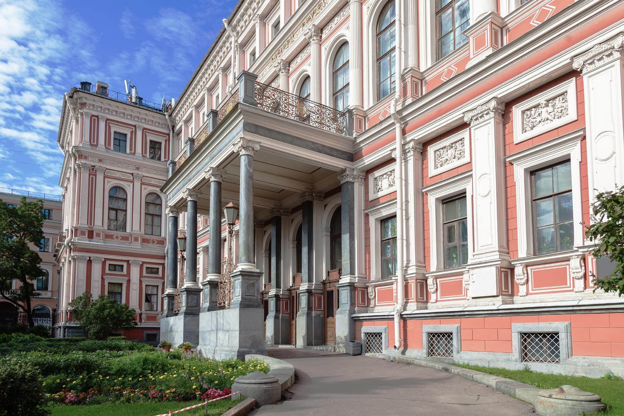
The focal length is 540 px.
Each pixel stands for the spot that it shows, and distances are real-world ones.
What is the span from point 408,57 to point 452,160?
3.53 m

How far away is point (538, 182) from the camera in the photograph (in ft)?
37.4

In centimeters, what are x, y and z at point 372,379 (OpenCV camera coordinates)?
(112, 317, 998)

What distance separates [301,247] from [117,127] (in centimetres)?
2075

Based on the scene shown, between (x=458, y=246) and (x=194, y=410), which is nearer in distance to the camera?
(x=194, y=410)

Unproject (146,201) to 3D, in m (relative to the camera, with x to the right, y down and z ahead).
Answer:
(-11.03, -0.45, 35.97)

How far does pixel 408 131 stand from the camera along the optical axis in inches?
579

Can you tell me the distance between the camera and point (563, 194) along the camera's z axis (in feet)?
35.5

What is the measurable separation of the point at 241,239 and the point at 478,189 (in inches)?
240

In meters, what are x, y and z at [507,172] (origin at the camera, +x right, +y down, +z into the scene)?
(4.32, -0.79, 11.88)

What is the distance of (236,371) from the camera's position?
936cm

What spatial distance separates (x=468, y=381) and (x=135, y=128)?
31.8 meters

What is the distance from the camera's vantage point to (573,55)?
10.4 m

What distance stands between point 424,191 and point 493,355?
473 centimetres

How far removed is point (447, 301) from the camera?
42.9ft

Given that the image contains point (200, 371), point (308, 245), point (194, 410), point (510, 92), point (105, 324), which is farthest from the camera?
point (105, 324)

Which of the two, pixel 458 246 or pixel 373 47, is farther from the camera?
pixel 373 47

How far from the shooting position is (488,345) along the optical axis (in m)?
11.4

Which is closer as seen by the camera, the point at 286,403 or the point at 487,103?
the point at 286,403

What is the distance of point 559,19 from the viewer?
1059cm

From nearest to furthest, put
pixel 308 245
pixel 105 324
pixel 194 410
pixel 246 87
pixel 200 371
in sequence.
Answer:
pixel 194 410, pixel 200 371, pixel 246 87, pixel 308 245, pixel 105 324

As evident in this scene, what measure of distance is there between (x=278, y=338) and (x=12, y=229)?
2130 cm

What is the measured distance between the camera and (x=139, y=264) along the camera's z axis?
3422cm
